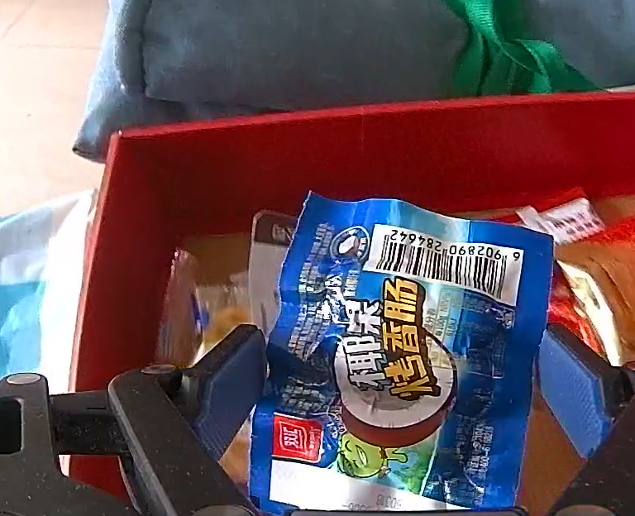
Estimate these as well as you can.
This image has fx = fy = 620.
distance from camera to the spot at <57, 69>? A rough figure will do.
83 cm, roughly.
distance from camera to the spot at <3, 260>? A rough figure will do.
31 cm, roughly.
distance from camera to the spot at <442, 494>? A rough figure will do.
14 cm, roughly.
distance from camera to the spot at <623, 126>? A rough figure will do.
27 cm, roughly.
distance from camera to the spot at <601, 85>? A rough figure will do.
34 cm, roughly.
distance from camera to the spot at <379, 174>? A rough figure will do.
29 cm, roughly.
